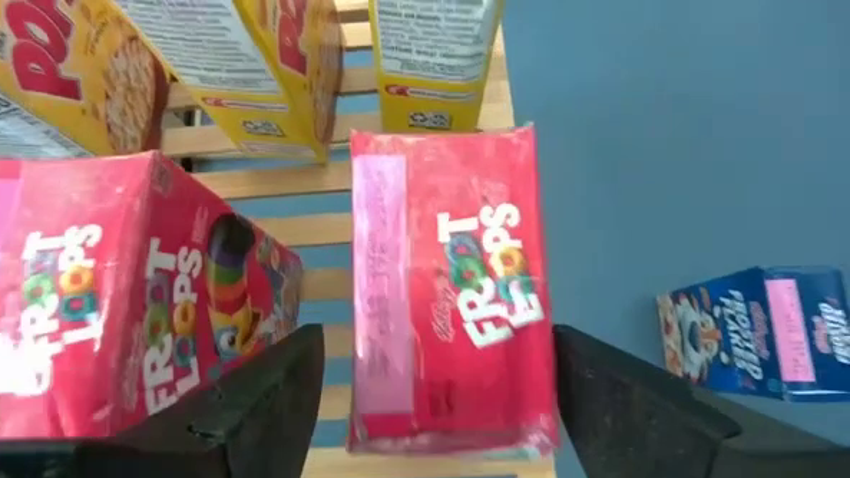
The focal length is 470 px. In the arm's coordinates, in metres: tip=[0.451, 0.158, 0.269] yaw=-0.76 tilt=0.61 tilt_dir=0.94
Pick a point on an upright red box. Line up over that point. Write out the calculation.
Upright red box: pixel (456, 303)
Where the gripper would land: (438, 343)
Gap right in the picture ≈ 0.004 m
Gap up in the picture ≈ 0.007 m
Picture right, in the arm's axes = (cos(yaw), sin(yaw)) = (cos(-0.76), sin(-0.76)) = (0.725, -0.689)
Picture up, in the arm's axes = (-sin(yaw), cos(yaw)) = (0.689, 0.725)
Move = gap right × picture right + gap up × picture up = 0.004 × (0.725, -0.689) + 0.007 × (0.689, 0.725) = (0.008, 0.002) m
Target = tip + move = (0.451, 0.158) + (0.008, 0.002) = (0.459, 0.160) m
Distance to move = √(0.008² + 0.002²) = 0.008 m
Already lined up (within 0.02 m)? 0.008 < 0.02, so yes
